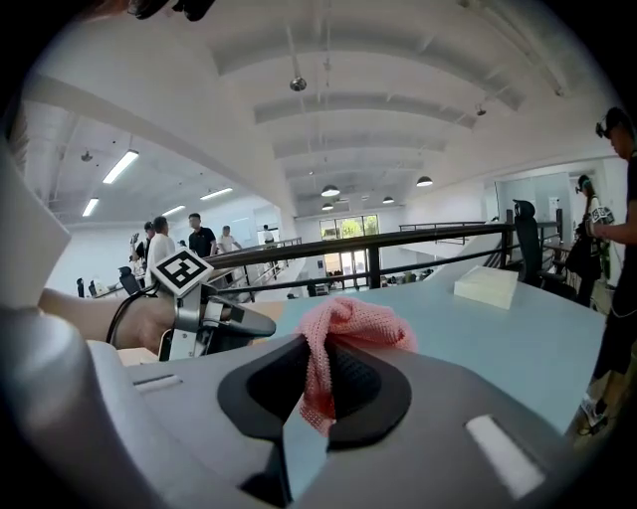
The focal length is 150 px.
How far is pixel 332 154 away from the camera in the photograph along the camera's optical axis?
4.27 m

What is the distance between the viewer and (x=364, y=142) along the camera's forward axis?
374.8 centimetres

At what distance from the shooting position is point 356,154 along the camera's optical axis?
4.36 metres

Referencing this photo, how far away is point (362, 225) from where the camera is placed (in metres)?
6.84

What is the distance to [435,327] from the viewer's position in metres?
0.39

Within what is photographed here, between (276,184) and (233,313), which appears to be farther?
(276,184)

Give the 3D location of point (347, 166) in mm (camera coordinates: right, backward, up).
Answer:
(1162, -5045, 3453)

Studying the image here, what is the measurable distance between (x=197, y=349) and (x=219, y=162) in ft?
7.66

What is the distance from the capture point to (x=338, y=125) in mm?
3056

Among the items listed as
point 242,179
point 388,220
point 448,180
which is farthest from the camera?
point 388,220

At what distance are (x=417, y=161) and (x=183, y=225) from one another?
33.351 ft

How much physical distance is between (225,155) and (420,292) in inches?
104.87

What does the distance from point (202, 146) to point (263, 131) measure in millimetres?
2439

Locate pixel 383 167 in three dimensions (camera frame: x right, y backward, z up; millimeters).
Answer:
(2527, -4903, 3456)

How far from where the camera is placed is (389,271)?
0.92 m

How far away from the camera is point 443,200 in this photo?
14.076 feet

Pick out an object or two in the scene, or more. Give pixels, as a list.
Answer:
- cloth (348, 327)

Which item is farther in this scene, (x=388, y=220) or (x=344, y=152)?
(x=388, y=220)
